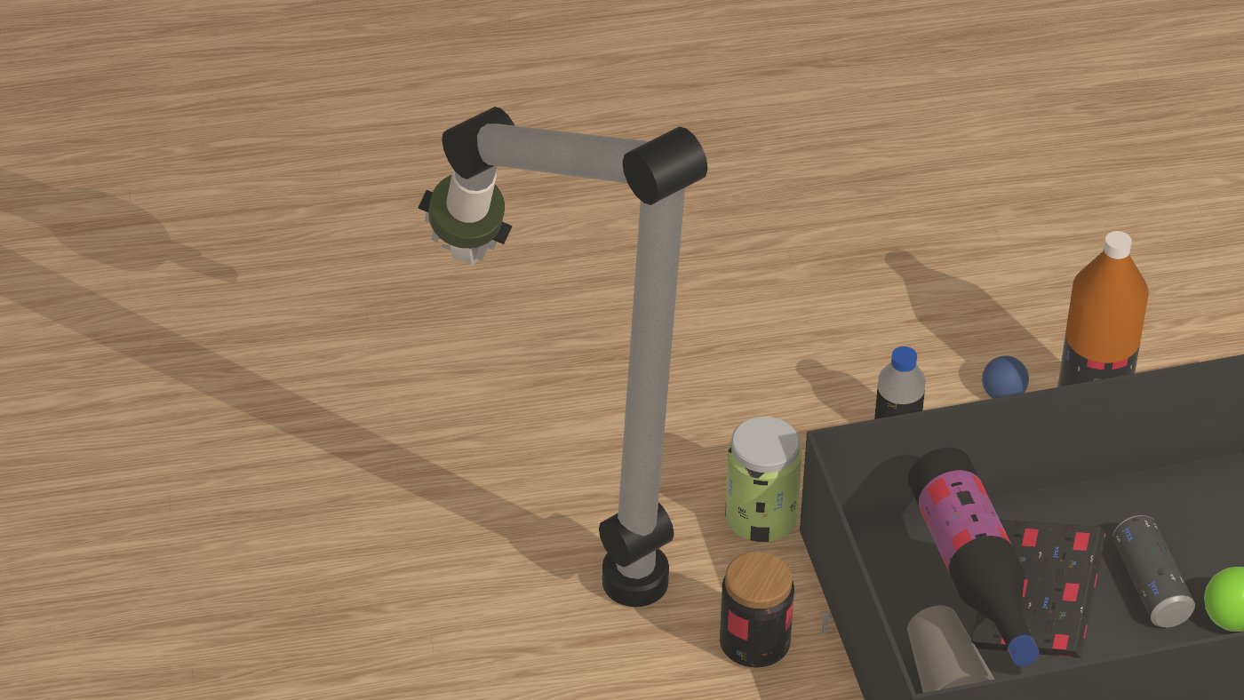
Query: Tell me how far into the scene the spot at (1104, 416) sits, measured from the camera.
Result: Approx. 3.8 meters.
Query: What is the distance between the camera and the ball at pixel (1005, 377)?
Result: Approx. 4.0 meters.
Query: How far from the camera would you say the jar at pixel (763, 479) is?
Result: Approx. 3.8 meters.
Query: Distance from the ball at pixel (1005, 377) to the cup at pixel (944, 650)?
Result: Approx. 0.5 meters.
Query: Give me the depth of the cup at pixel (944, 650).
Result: Approx. 3.6 meters.
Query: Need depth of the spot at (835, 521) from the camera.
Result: Approx. 3.7 meters.
